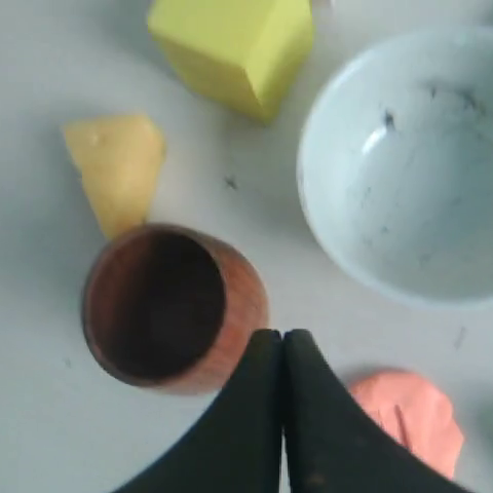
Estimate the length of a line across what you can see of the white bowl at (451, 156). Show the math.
Physical span ≈ 12.5 cm
Edges: (450, 29), (450, 305)
Apparent span = 305 − 29 = 276 px
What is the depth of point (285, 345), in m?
0.106
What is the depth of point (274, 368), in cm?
9.6
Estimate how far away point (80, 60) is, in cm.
33.7
